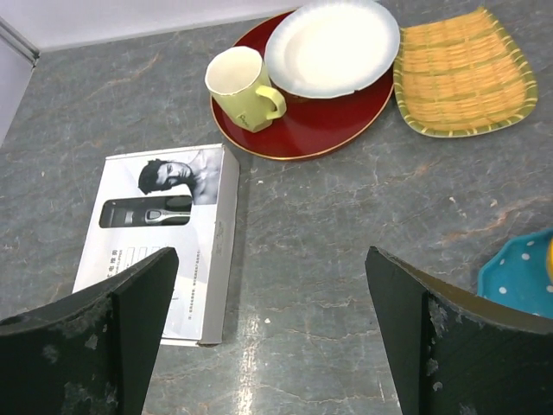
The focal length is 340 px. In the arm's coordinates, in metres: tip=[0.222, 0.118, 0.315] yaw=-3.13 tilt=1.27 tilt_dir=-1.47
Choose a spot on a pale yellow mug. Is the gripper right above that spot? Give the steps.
Pale yellow mug: at (237, 75)
Going straight down, the gripper lands at: (339, 314)
Error right in the image ≈ -0.101 m
Error up in the image ≈ 0.302 m
Image right, in the arm's axes = (cos(yaw), sin(yaw)) = (cos(-3.13), sin(-3.13)) = (-1.000, -0.012)
Image up, in the arm's axes = (-sin(yaw), cos(yaw)) = (0.012, -1.000)
Move = error right * image right + error up * image up = -0.101 * (-1.000, -0.012) + 0.302 * (0.012, -1.000) = (0.105, -0.301) m
Target = tip + move = (0.222, 0.118) + (0.105, -0.301) = (0.327, -0.183) m
Length of the move = sqrt(0.105^2 + (-0.301)^2) = 0.319 m
Lined up (within 0.02 m)? 0.319 >= 0.02, so no
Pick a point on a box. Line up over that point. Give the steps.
Box: at (166, 198)
Going straight down, the gripper lands at: (339, 314)
Error right in the image ≈ -0.222 m
Error up in the image ≈ 0.159 m
Image right, in the arm's axes = (cos(yaw), sin(yaw)) = (cos(-3.13), sin(-3.13)) = (-1.000, -0.012)
Image up, in the arm's axes = (-sin(yaw), cos(yaw)) = (0.012, -1.000)
Move = error right * image right + error up * image up = -0.222 * (-1.000, -0.012) + 0.159 * (0.012, -1.000) = (0.224, -0.156) m
Target = tip + move = (0.222, 0.118) + (0.224, -0.156) = (0.446, -0.038) m
Length of the move = sqrt(0.224^2 + (-0.156)^2) = 0.273 m
Lined up already (within 0.02 m)? 0.273 >= 0.02, so no
